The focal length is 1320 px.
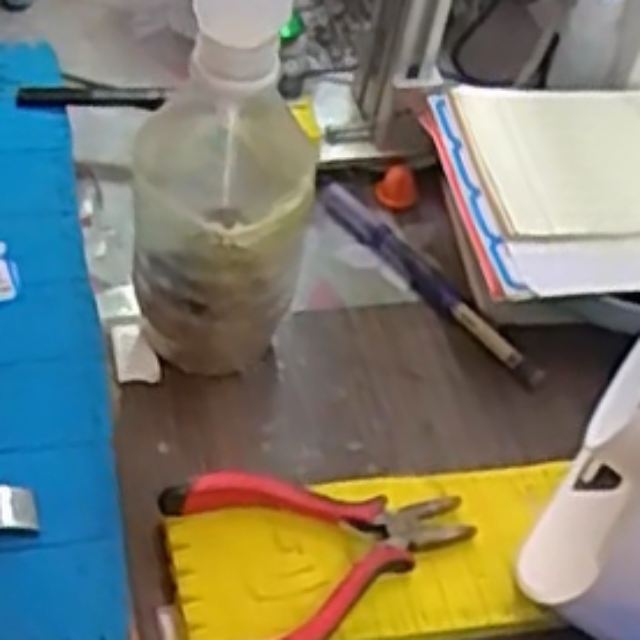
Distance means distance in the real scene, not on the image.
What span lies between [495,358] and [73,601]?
0.24 m

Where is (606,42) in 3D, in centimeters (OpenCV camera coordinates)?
(14.1, -13.8, 67.3)

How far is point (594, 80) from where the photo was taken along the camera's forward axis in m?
0.68

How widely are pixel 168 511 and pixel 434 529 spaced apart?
10.4 centimetres

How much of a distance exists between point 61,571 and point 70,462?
52 millimetres

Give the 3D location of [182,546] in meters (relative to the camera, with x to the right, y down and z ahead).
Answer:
(-0.054, 0.087, 0.515)

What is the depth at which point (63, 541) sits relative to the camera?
49.3 centimetres

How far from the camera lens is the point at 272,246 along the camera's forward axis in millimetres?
532

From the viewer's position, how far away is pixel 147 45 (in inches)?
30.24

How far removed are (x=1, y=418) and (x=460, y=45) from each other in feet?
1.19

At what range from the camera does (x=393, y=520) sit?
52.4 centimetres

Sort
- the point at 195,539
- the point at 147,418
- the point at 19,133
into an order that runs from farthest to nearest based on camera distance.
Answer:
the point at 19,133
the point at 147,418
the point at 195,539

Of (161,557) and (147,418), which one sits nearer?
(161,557)

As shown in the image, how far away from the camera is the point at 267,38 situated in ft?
1.55

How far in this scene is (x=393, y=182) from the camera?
680 millimetres

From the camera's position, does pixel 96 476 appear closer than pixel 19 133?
Yes

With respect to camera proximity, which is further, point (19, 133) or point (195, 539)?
point (19, 133)

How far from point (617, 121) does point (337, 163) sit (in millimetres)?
140

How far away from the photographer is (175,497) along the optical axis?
51.4cm

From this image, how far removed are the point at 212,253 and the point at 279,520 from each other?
0.352 ft

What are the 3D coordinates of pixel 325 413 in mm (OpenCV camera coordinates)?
(2, 41, 583)

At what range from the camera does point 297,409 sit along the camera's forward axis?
1.916 ft

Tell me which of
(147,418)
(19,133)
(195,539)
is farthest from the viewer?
(19,133)
